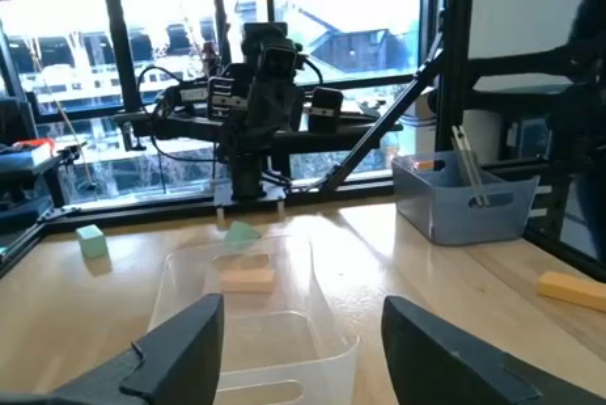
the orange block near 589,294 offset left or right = right: 0.30 meters
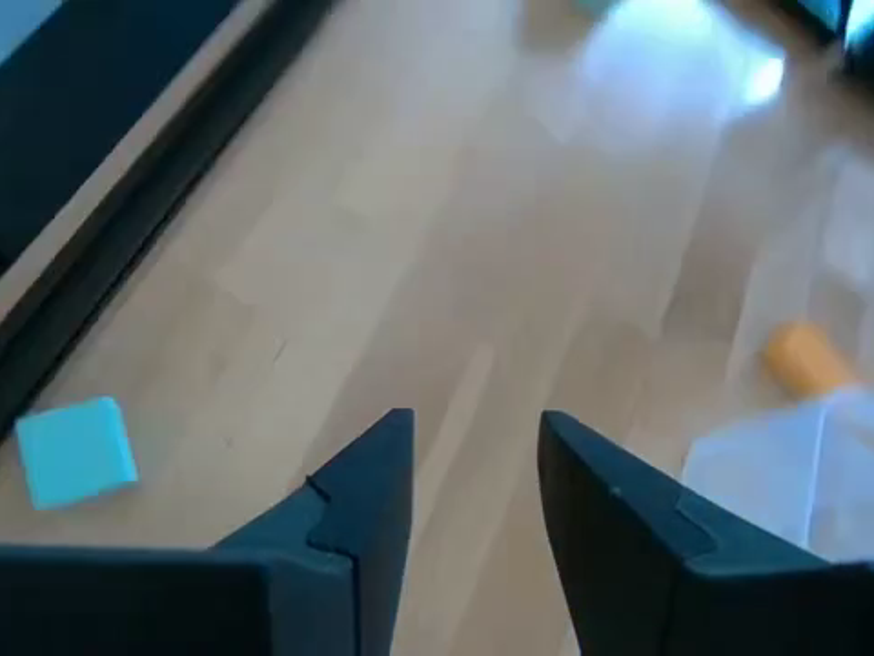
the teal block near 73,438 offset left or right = left: 0.13 meters
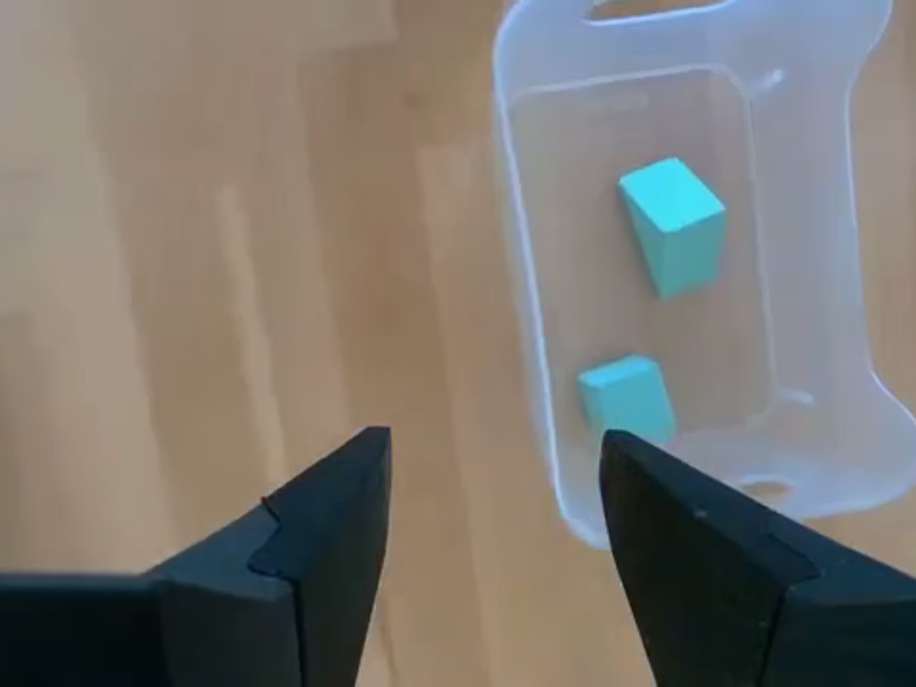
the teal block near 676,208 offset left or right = right: 0.09 meters
